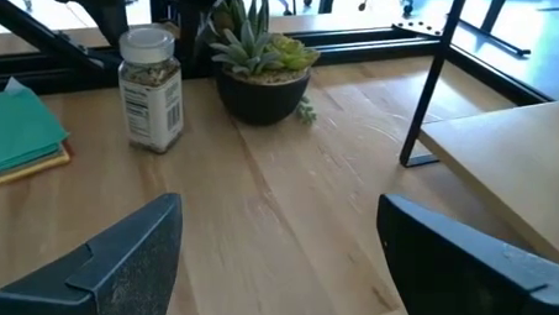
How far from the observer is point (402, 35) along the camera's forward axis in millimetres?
640

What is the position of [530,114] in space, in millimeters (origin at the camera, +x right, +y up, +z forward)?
(248, 44, 416)

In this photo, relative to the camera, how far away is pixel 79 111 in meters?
0.411

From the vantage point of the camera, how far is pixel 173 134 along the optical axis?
15.05 inches

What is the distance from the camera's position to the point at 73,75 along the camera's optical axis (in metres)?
0.432

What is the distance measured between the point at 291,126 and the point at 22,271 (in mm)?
279

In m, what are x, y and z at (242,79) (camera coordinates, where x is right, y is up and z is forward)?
(-0.036, 0.075, 0.379)

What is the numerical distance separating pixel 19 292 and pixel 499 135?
402 millimetres

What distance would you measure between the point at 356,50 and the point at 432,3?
3267 millimetres

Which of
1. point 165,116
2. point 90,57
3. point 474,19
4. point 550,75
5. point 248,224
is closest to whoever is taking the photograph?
point 248,224

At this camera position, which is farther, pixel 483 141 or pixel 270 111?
pixel 270 111

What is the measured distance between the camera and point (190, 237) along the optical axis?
0.991 ft

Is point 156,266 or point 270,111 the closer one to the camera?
point 156,266

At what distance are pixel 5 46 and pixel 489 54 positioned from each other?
285.3cm

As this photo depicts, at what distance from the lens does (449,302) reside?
79 mm

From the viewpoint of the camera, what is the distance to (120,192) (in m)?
0.329

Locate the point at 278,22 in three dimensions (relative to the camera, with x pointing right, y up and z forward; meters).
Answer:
(-0.003, 0.221, 0.647)

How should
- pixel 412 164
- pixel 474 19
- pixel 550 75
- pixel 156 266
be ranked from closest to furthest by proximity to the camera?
pixel 156 266, pixel 412 164, pixel 550 75, pixel 474 19

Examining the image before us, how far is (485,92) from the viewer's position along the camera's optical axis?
1.791ft

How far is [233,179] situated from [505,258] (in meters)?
0.297

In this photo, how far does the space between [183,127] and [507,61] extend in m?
2.806

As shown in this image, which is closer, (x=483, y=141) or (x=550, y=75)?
(x=483, y=141)

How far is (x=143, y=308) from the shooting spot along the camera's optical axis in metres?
0.077
